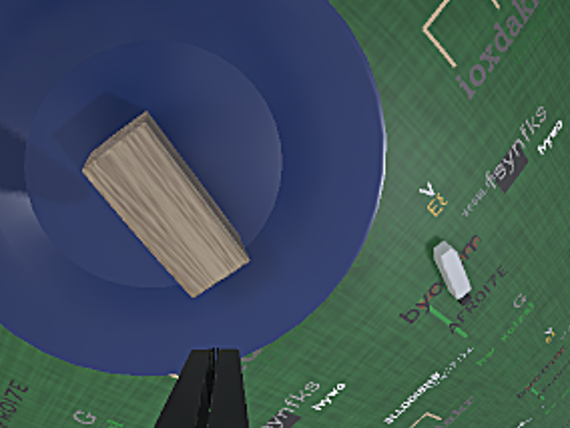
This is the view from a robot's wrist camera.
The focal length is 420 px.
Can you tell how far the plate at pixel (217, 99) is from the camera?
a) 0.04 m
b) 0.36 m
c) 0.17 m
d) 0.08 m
c
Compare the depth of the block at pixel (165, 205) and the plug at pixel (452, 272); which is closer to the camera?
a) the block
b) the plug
a
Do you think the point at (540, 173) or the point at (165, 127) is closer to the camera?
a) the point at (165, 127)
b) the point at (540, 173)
a
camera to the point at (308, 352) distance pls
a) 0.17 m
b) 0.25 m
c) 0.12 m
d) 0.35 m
b
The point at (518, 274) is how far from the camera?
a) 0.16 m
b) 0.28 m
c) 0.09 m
b
